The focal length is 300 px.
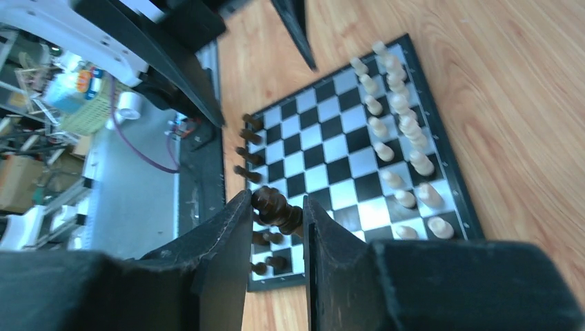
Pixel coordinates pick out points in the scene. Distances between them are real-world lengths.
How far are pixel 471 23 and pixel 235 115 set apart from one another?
1.274ft

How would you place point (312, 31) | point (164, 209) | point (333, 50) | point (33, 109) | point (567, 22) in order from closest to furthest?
point (567, 22), point (333, 50), point (312, 31), point (164, 209), point (33, 109)

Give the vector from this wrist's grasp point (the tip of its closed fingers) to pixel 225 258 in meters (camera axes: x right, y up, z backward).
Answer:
(-0.012, -0.008, 0.069)

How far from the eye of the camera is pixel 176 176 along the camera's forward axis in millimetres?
601

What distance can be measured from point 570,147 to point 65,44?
2.049 ft

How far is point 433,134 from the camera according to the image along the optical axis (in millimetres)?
316

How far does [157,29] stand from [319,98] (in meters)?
0.253

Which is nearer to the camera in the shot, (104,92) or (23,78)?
(104,92)

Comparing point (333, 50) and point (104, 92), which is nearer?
point (333, 50)

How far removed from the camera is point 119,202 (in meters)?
0.708

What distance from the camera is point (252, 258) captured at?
403 millimetres

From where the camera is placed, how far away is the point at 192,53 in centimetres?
25.5

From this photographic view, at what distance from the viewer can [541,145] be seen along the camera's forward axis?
27.1cm

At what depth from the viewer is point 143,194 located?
65.3 centimetres

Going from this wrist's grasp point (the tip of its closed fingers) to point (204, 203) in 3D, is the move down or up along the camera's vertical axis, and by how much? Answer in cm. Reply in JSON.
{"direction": "down", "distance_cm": 5.1}

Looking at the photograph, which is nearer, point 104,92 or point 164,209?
point 164,209

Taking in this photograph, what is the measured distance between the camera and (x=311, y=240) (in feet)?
0.304

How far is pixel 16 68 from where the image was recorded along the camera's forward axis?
11.509 ft

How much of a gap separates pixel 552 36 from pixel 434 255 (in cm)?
38.7

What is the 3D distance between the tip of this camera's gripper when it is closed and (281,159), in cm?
28.2

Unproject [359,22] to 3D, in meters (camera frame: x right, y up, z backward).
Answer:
(0.108, 0.218, -0.454)

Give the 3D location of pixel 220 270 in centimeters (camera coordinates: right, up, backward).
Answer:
(-1.7, -2.7, -7.4)

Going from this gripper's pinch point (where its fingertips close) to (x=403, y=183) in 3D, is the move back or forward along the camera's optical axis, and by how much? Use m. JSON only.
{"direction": "forward", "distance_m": 0.167}

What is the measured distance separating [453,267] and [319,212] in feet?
0.265

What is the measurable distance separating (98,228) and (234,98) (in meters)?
0.488

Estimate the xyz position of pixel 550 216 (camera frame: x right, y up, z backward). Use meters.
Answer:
(0.224, -0.045, -0.251)

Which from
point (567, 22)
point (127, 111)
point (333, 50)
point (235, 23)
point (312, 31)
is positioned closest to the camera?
point (567, 22)
